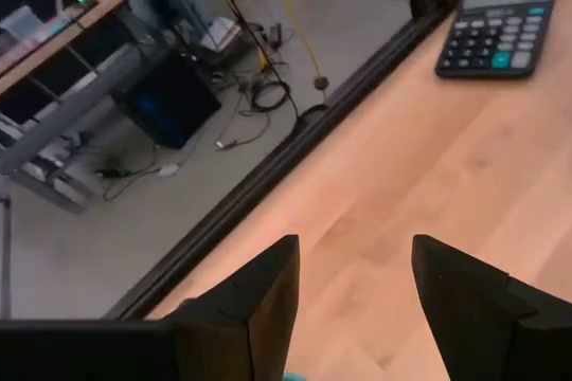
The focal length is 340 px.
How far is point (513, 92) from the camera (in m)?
0.393
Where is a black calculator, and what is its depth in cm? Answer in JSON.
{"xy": [498, 31], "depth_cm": 42.6}
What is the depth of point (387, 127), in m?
0.441
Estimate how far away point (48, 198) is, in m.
2.240
